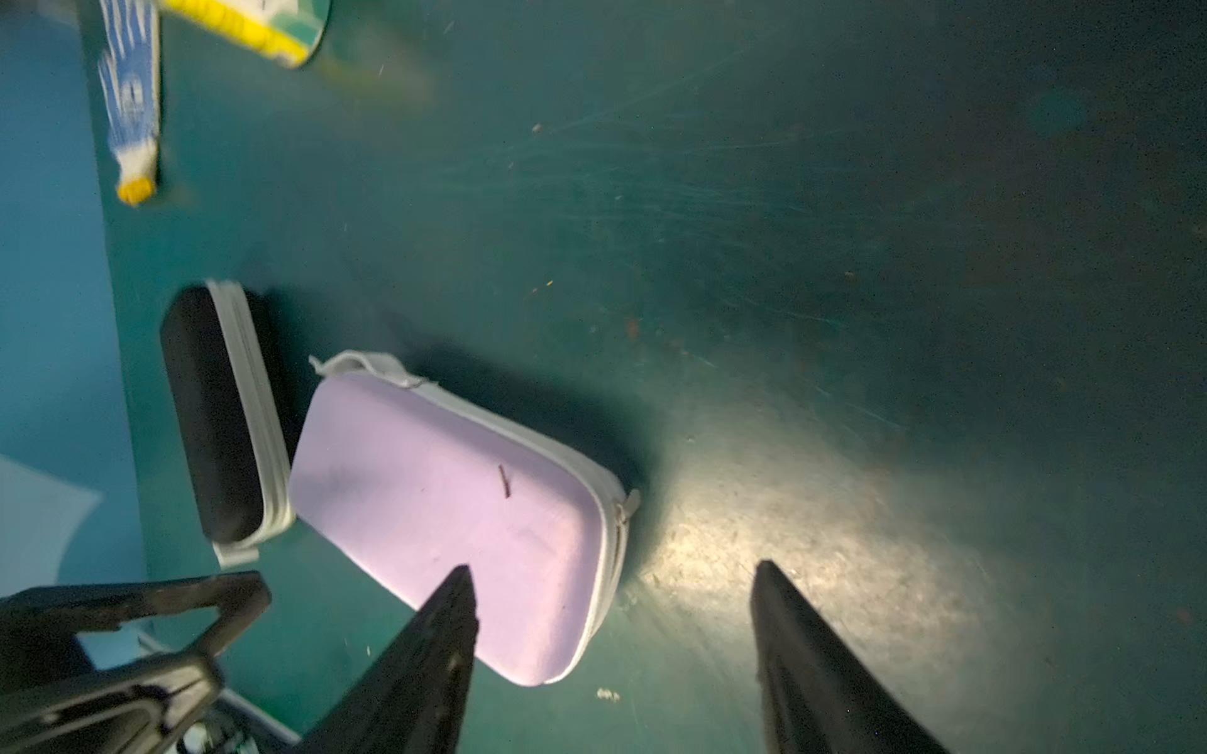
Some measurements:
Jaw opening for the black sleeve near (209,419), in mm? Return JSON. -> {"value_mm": 68}
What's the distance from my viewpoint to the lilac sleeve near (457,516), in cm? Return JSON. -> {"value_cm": 17.2}
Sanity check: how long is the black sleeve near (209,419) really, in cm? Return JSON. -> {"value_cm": 17.8}
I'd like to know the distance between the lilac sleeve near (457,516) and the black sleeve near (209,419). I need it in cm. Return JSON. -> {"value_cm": 24.2}
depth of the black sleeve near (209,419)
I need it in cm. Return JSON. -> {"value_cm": 28.9}
